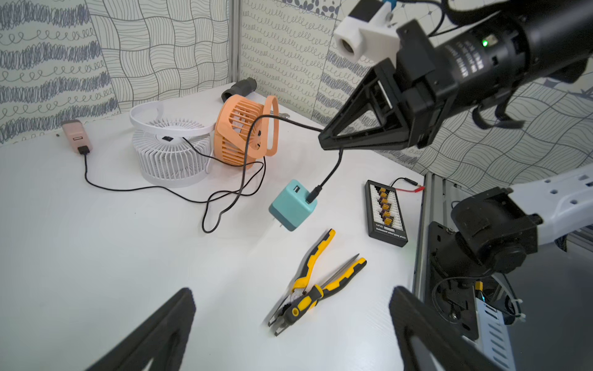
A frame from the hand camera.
If the gripper were to line up with the orange desk fan at x=239, y=111, would it shift left or right? left
Estimate the straight-line distance from the gripper tips to the white round grille fan at x=171, y=165. Use centimetres. No need to be exact. 34 cm
Looking at the wrist camera feed, what's the up/down separation between the orange desk fan at x=239, y=111 and the gripper's pointing line? Use centimetres. No need to be exact. 2 cm up
How far ahead along the tool axis is the orange desk fan at x=239, y=111 from the TCP? Use centimetres. No need to be exact. 33 cm
